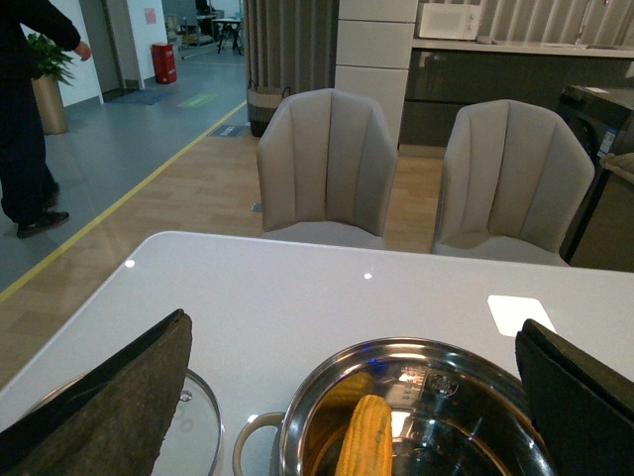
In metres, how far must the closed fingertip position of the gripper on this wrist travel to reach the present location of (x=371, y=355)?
0.300

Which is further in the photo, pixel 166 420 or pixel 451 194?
pixel 451 194

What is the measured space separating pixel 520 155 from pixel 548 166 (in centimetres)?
9.6

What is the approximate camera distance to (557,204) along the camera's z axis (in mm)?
1341

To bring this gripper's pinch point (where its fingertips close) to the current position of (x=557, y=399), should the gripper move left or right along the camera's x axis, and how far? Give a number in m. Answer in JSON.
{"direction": "right", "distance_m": 0.043}

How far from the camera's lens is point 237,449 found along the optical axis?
0.321 m

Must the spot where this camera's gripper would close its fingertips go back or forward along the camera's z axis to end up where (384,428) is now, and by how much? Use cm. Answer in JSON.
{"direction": "forward", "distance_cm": 25.1}

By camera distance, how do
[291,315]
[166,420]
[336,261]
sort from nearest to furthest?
[166,420] → [291,315] → [336,261]

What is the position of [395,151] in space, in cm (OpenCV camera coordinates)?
(26.4, -30.5, 131.7)

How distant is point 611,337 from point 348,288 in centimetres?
42.3

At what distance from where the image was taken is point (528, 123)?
4.411 feet

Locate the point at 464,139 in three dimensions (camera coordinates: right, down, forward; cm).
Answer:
(49.5, -34.7, 132.2)

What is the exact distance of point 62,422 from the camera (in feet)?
0.205

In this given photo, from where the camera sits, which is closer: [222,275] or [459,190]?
[222,275]

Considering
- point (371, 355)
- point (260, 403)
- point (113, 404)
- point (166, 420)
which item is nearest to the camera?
point (113, 404)

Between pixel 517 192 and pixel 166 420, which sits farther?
pixel 517 192

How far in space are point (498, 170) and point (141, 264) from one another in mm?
1210

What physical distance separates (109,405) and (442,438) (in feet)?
1.329

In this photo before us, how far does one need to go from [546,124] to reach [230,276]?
1205 mm

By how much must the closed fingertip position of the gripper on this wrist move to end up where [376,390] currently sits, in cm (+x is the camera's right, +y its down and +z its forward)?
(5.1, 12.5, 28.9)

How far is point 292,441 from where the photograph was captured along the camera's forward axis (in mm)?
313

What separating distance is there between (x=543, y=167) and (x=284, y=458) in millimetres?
1392

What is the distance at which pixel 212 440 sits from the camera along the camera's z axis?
1.472 ft

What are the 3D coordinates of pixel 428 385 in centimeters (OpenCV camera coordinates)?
(11.1, 14.1, 39.1)

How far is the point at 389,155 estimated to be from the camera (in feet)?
4.286

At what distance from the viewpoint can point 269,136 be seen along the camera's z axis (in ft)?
4.425

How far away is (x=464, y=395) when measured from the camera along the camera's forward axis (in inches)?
15.03
